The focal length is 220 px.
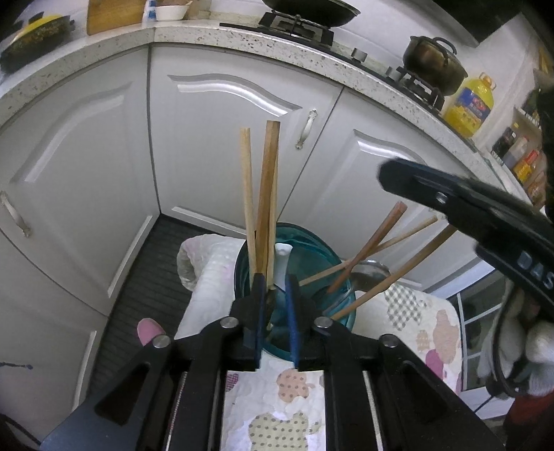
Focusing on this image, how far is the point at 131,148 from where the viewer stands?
46.6cm

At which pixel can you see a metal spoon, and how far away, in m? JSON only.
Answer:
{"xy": [368, 272], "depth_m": 0.182}

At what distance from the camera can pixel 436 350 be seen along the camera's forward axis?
12.20 inches

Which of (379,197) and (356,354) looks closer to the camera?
(356,354)

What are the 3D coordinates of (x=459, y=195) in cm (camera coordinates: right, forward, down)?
(8.2, 7.2, -1.4)

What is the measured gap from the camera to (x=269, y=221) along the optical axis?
0.164m

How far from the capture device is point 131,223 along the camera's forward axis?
607 millimetres

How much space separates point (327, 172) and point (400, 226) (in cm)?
32.3

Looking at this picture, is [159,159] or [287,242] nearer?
[287,242]

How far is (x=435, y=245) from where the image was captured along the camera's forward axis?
0.440ft

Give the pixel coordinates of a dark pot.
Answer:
(434, 65)

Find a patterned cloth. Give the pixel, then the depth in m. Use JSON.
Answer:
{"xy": [418, 316], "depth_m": 0.345}

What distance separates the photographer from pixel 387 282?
0.548 feet

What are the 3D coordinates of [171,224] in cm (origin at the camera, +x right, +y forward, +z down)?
(-44.5, 85.1, -0.4)

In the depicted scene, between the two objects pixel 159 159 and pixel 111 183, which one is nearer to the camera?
pixel 111 183

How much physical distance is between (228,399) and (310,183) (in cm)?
52.9

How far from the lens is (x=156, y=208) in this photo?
0.769 m

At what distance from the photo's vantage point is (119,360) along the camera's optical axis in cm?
48.4

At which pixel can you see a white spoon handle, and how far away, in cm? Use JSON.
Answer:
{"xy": [283, 261], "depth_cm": 18.7}

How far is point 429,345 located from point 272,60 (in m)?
0.650

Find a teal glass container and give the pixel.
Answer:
[312, 250]

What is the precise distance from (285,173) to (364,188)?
8.72 inches

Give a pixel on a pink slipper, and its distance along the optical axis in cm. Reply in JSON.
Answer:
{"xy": [148, 329], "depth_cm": 57.1}
